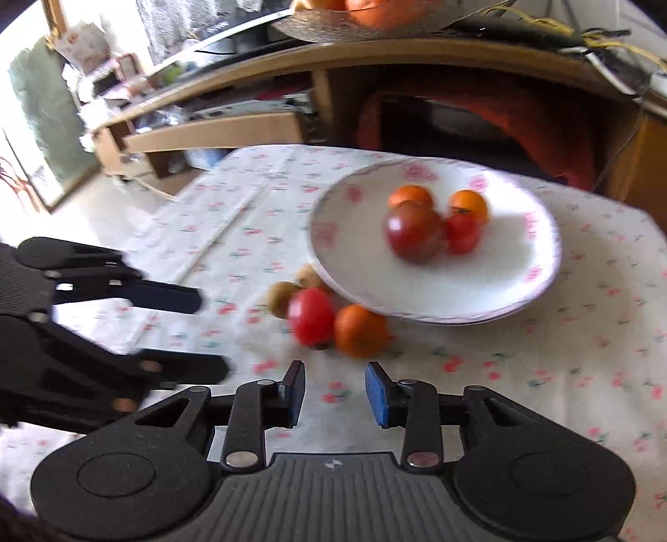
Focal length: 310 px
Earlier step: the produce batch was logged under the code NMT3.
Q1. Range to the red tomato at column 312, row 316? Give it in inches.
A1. 6.8 inches or so.

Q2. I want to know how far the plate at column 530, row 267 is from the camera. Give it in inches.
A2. The plate at column 530, row 267 sits about 6.9 inches away.

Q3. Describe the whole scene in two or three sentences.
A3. A black gripper reaches over a table covered with a white cloth patterned with small red flowers. Some small round fruits or vegetables sit on a white dish, and others lie on the cloth beside it. Behind the table is a curved wooden piece of furniture with cables and other items on it, and a second black gripper is at the left.

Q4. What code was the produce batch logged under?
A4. NMT3

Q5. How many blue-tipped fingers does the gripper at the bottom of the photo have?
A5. One

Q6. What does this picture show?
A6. Two black robot grippers are at a table with a flowered cloth, where small round produce lies on and beside a white dish.

